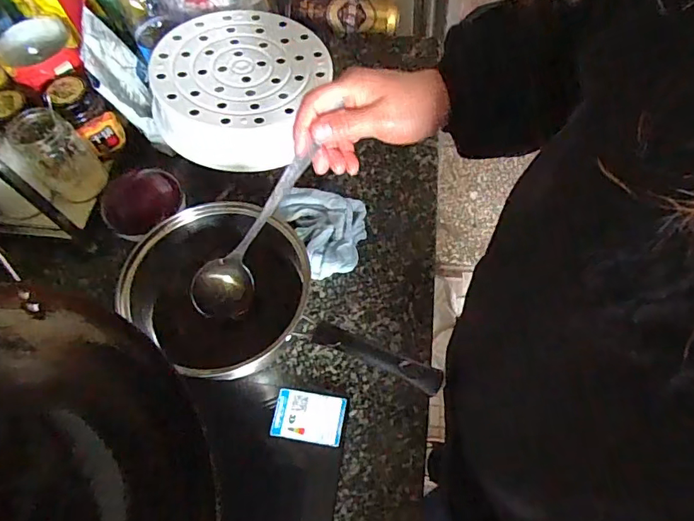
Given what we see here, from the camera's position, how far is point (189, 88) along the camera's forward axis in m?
0.57

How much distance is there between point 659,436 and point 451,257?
130.8 cm

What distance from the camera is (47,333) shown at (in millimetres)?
416

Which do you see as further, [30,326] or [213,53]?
[213,53]

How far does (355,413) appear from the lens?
501 millimetres

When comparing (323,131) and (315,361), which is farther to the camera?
(315,361)

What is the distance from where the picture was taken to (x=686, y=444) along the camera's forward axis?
0.16 meters

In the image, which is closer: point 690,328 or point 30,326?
point 690,328

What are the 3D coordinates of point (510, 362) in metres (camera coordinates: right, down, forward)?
(0.081, 0.051, 0.247)

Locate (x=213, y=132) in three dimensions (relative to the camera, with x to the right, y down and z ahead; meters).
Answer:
(-0.149, -0.143, 0.553)

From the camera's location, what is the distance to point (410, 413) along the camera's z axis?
0.50m

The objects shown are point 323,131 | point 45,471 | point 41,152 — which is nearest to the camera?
point 323,131

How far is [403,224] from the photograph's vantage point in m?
0.61

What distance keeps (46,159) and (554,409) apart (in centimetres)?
56.3

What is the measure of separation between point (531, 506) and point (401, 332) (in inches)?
11.31

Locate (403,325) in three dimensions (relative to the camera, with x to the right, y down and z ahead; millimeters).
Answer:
(63, 71, 545)

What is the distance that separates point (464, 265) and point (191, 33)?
103.7 centimetres

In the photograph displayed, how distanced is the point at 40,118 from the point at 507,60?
493 millimetres

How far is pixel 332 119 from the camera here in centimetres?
38.3

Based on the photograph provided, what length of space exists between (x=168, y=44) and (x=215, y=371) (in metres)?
0.41

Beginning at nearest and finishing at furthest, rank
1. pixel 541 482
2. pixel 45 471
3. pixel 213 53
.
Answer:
pixel 541 482, pixel 45 471, pixel 213 53

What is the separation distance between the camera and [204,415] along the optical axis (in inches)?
20.88

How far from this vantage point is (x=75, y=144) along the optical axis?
0.56 m
